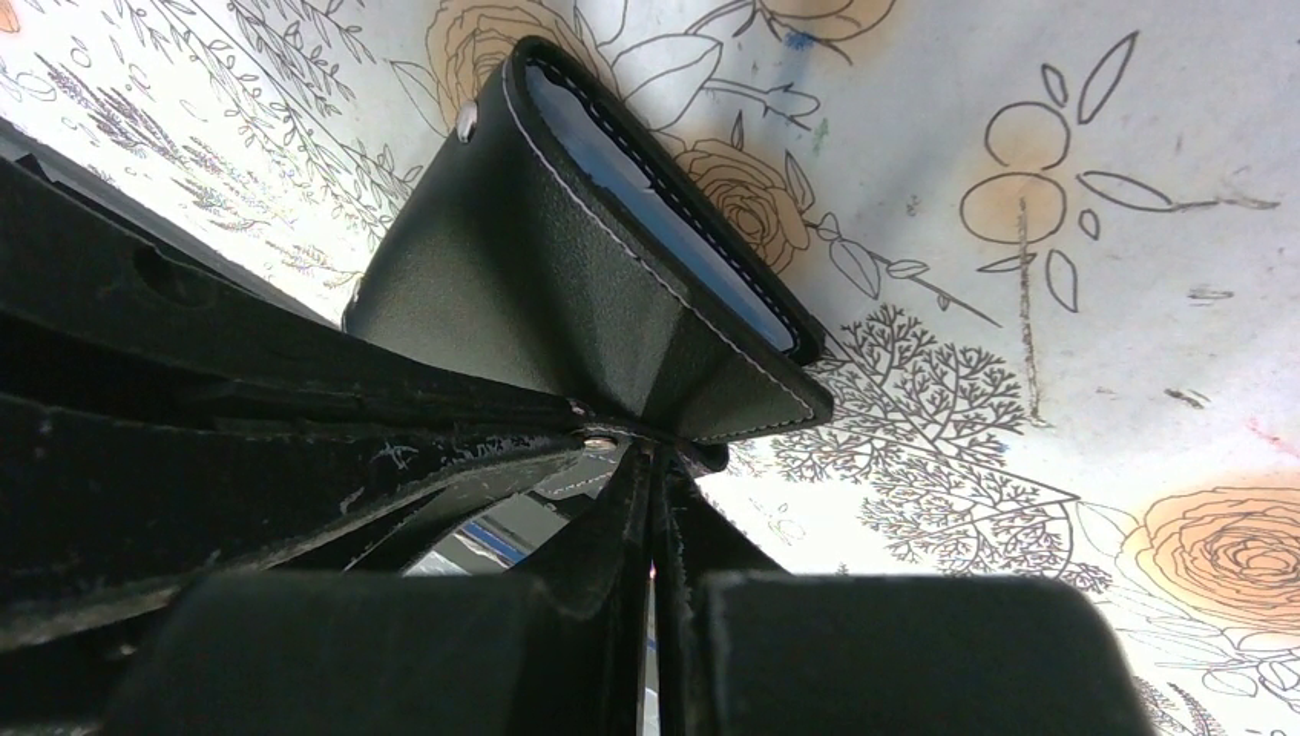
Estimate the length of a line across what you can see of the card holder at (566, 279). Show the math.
Actual span ≈ 8.4 cm
Edges: (425, 173), (826, 419)
Span in the image = sqrt((826 - 425)^2 + (419 - 173)^2) = 470 px
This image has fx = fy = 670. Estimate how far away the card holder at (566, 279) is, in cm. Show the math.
Distance = focal length * actual span / span in the image = 670 * 8.4 / 470 = 12.0 cm
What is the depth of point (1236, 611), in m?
0.118
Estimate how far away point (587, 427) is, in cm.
13.5
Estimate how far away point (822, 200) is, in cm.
10.1
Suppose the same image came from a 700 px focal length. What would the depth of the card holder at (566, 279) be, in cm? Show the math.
Distance = focal length * actual span / span in the image = 700 * 8.4 / 470 = 12.5 cm
